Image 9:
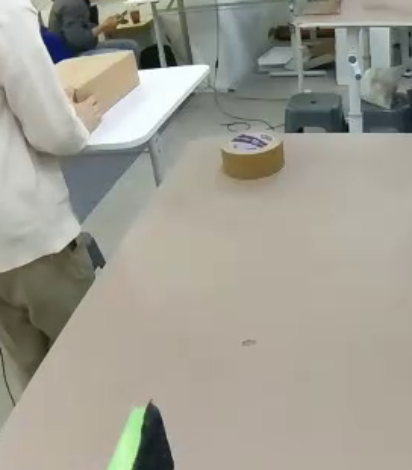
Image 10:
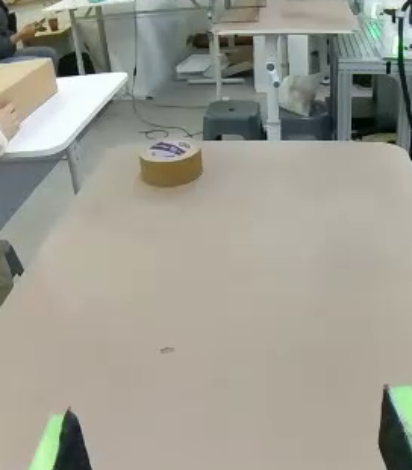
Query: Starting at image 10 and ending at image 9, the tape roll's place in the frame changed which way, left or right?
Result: right
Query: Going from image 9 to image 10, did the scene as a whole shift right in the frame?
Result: no
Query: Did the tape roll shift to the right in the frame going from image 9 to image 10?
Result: no
